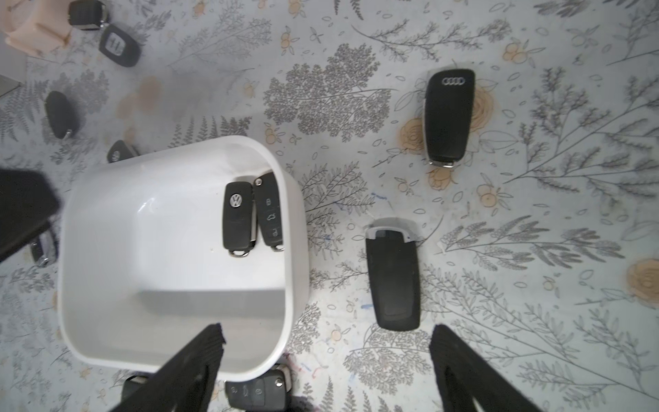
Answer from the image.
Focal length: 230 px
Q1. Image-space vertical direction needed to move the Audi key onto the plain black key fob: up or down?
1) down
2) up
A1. 1)

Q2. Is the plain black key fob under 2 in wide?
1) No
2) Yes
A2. 2)

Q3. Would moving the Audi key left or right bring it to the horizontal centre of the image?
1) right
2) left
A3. 2)

